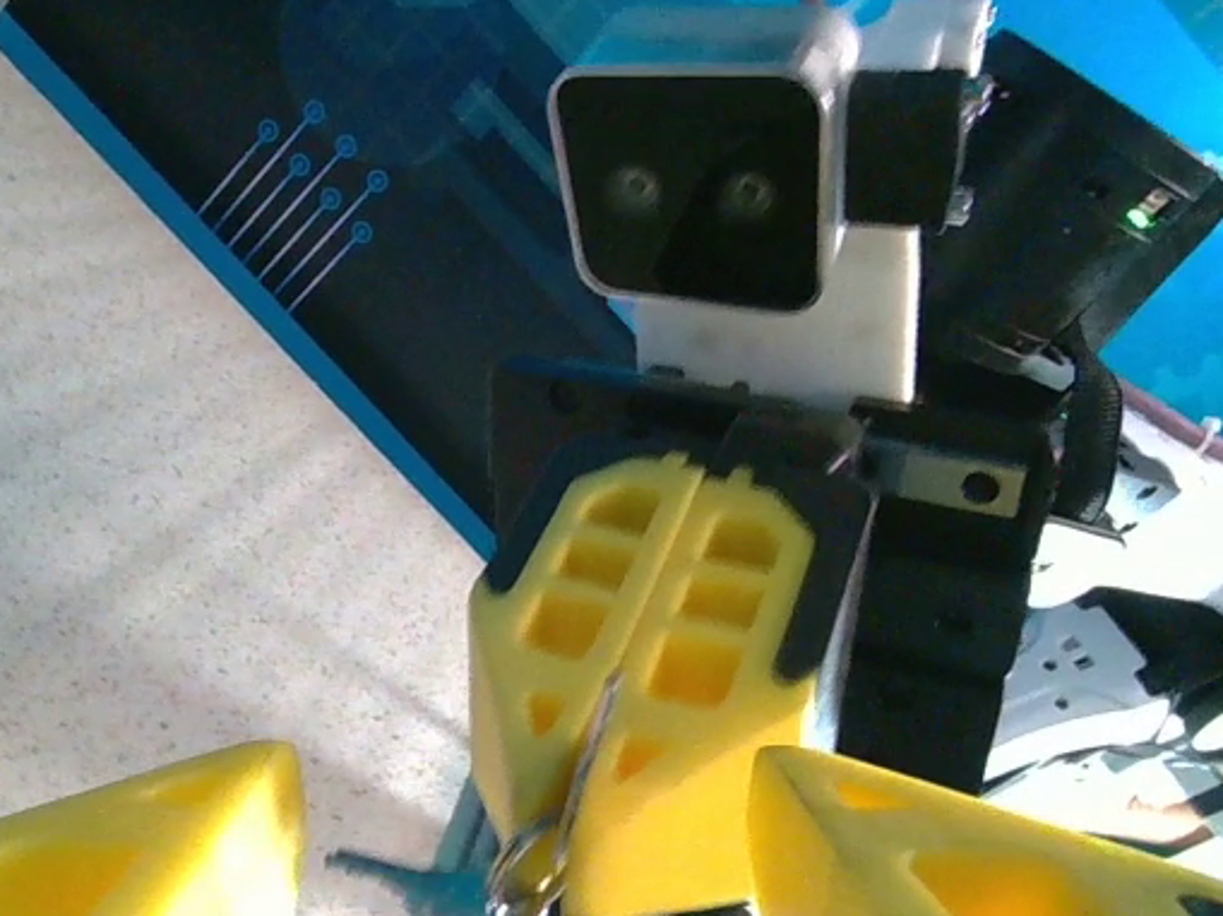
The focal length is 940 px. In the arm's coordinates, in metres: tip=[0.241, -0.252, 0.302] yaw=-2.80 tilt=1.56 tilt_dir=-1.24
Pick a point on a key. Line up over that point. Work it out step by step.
Key: pixel (594, 744)
Where the gripper would land: below the image
Gap right in the image ≈ 0.016 m
Gap up in the image ≈ 0.021 m
Image right, in the arm's axes = (cos(yaw), sin(yaw)) = (cos(-2.80), sin(-2.80)) = (-0.942, -0.335)
Image up, in the arm's axes = (-sin(yaw), cos(yaw)) = (0.335, -0.942)
Move = gap right * image right + gap up * image up = 0.016 * (-0.942, -0.335) + 0.021 * (0.335, -0.942) = (-0.008, -0.025) m
Goal = tip + move = (0.241, -0.252) + (-0.008, -0.025) = (0.233, -0.277) m
Distance to move = sqrt((-0.008)^2 + (-0.025)^2) = 0.026 m
Lined up before moving (within 0.02 m)? 0.026 >= 0.02, so no
